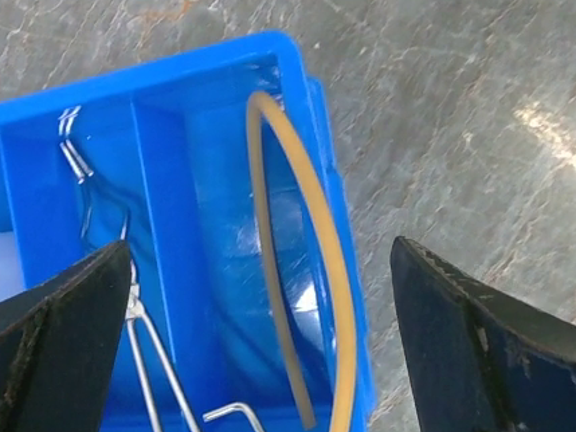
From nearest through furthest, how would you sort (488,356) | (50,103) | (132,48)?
(488,356) → (50,103) → (132,48)

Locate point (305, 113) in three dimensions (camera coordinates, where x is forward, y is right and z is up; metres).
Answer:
(0.214, 0.007, 0.042)

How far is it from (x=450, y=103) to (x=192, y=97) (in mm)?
136

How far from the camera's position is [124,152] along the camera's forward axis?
318mm

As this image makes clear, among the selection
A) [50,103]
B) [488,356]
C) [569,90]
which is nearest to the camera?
[488,356]

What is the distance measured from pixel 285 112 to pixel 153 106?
0.090 m

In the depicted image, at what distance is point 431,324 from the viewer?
115mm

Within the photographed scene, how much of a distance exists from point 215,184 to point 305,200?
0.120m

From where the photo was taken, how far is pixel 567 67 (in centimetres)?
26.5

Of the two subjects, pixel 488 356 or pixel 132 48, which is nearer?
pixel 488 356

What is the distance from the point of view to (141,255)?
0.321 meters

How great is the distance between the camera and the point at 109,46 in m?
0.325

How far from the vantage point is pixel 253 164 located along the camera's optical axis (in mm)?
291

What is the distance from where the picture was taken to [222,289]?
1.023 ft

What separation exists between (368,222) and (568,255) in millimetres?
101

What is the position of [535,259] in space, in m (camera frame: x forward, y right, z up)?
(0.276, 0.126, -0.022)

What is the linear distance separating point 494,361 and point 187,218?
0.229m

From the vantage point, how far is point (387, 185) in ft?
0.953

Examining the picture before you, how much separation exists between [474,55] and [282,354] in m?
0.189

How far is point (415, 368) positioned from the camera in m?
0.129

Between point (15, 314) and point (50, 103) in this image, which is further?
point (50, 103)

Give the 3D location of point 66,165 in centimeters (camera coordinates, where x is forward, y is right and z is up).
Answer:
(32.4, -14.0, 3.2)
